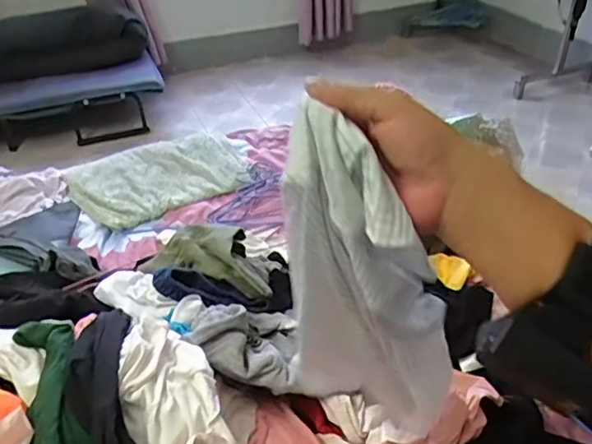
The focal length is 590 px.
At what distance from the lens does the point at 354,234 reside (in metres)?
0.36

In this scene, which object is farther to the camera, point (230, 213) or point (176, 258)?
point (230, 213)

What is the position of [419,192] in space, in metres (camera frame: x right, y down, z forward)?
(0.071, -0.017, 0.342)

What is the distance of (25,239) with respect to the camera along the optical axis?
125.1cm

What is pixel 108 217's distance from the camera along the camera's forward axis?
1.40m

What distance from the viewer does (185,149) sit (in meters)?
1.62

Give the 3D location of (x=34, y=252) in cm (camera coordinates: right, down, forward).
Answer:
(-54.0, 6.4, 122.1)

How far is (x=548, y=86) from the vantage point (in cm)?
254.7

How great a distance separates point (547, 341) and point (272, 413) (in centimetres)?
59.2

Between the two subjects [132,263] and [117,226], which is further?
[117,226]

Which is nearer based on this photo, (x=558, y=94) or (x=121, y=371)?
(x=121, y=371)

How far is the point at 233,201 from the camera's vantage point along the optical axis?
144.8 centimetres

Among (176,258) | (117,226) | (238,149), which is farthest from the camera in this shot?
(238,149)

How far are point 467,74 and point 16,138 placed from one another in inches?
80.58

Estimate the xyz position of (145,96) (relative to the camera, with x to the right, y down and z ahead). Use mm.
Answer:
(-676, -565, 2671)

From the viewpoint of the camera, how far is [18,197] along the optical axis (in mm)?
1427

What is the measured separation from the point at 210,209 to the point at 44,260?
39.1 cm

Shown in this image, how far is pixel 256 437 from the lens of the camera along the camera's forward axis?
2.601 ft

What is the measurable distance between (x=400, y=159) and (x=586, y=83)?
8.184ft

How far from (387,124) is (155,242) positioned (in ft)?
3.44

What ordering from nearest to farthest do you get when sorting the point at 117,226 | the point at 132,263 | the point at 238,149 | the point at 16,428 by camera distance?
1. the point at 16,428
2. the point at 132,263
3. the point at 117,226
4. the point at 238,149

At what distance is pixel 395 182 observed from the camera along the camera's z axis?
1.163ft

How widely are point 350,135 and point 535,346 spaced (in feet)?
0.52
